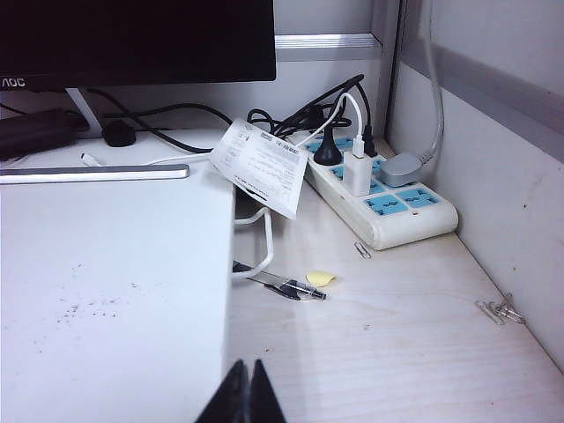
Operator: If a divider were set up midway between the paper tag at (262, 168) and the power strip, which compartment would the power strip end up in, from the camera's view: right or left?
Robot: right
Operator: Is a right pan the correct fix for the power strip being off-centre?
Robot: yes
